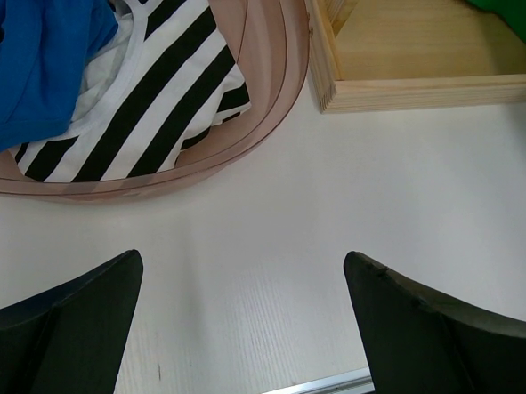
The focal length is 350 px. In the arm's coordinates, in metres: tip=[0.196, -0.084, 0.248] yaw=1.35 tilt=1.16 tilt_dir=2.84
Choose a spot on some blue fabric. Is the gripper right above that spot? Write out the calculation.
Blue fabric: pixel (28, 48)
Where the gripper would land: (208, 295)
Error right in the picture ≈ -0.159 m
Error up in the picture ≈ 0.178 m
Picture right, in the arm's axes = (cos(yaw), sin(yaw)) = (cos(1.35), sin(1.35)) = (0.219, 0.976)
Picture up, in the arm's axes = (-sin(yaw), cos(yaw)) = (-0.976, 0.219)
Move = error right · picture right + error up · picture up = -0.159 · (0.219, 0.976) + 0.178 · (-0.976, 0.219) = (-0.209, -0.116) m
Target = tip + move = (0.196, -0.084) + (-0.209, -0.116) = (-0.013, -0.200) m
Length of the move = √((-0.209)² + (-0.116)²) = 0.239 m
Lined up (within 0.02 m)? 0.239 ≥ 0.02, so no
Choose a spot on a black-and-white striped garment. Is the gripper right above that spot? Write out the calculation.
Black-and-white striped garment: pixel (184, 88)
Where the gripper would land: (208, 295)
Error right in the picture ≈ -0.038 m
Error up in the picture ≈ 0.187 m
Picture right, in the arm's axes = (cos(yaw), sin(yaw)) = (cos(1.35), sin(1.35)) = (0.219, 0.976)
Picture up, in the arm's axes = (-sin(yaw), cos(yaw)) = (-0.976, 0.219)
Move = error right · picture right + error up · picture up = -0.038 · (0.219, 0.976) + 0.187 · (-0.976, 0.219) = (-0.191, 0.004) m
Target = tip + move = (0.196, -0.084) + (-0.191, 0.004) = (0.005, -0.080) m
Length of the move = √((-0.191)² + 0.004²) = 0.191 m
Lined up (within 0.02 m)? 0.191 ≥ 0.02, so no
